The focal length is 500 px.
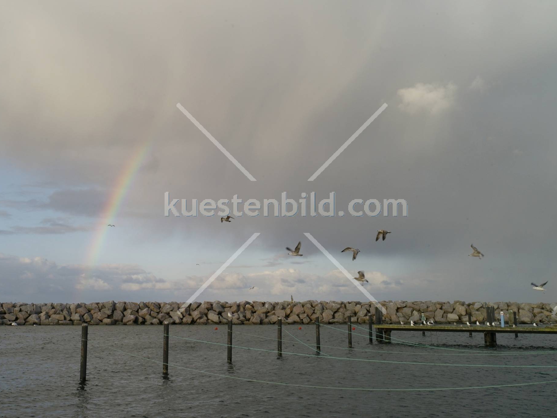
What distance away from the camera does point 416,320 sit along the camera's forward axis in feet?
211

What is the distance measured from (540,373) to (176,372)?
67.9 feet

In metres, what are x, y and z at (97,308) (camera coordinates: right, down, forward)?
(-26.30, 14.51, 73.54)

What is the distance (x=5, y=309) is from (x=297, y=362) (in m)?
60.9

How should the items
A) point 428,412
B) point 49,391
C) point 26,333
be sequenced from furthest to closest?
1. point 26,333
2. point 49,391
3. point 428,412

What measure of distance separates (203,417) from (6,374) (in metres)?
16.6

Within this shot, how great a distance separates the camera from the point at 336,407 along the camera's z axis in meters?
20.0

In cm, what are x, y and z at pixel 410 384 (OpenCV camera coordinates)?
(658, 872, 2485)

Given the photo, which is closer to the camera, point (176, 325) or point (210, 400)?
point (210, 400)

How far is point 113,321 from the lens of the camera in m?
71.1

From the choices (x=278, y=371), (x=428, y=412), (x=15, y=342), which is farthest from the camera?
(x=15, y=342)

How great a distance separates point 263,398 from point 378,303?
2016 inches

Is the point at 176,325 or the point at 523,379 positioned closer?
the point at 523,379

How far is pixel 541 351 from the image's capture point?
126 ft

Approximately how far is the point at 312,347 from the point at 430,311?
1218 inches

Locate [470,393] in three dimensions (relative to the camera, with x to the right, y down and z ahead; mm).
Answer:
(8705, 8352, 22630)

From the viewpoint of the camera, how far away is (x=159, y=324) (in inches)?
2811

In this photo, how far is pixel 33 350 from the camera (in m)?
41.7

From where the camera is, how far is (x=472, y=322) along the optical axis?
217 ft

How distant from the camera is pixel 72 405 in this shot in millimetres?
20662

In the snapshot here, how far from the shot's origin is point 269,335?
5671cm

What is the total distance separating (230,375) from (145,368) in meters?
6.20
